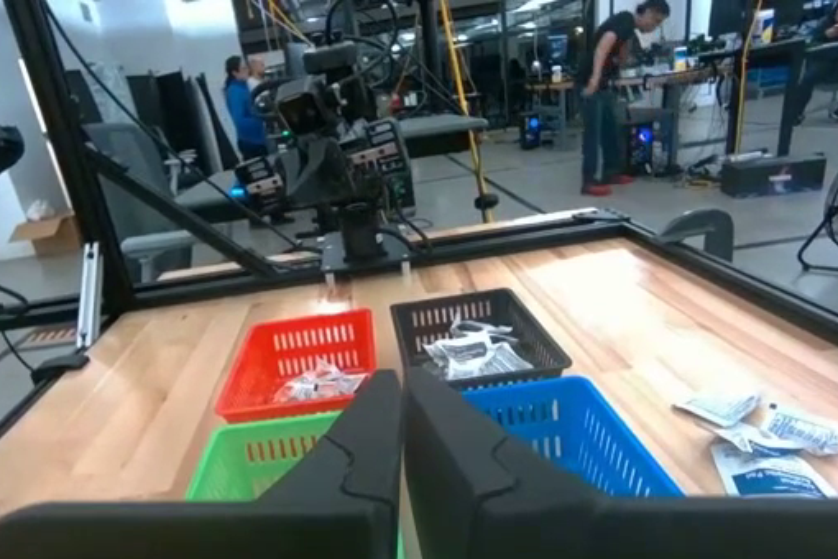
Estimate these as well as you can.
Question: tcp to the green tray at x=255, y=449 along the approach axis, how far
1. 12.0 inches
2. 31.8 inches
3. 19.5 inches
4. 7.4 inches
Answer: 4. 7.4 inches

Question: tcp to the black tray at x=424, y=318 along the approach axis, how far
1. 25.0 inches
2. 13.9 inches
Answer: 2. 13.9 inches

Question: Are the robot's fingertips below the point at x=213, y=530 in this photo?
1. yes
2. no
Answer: 2. no

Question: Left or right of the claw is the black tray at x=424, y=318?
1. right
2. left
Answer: 1. right

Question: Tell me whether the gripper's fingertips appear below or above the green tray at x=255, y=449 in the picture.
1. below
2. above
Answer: 2. above

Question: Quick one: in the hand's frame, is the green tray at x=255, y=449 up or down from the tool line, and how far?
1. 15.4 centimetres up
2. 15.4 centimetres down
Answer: 2. 15.4 centimetres down

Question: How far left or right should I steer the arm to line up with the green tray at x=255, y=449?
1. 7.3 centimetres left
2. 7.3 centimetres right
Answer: 1. 7.3 centimetres left

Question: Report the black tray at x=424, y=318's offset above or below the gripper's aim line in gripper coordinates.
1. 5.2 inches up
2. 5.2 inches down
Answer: 2. 5.2 inches down

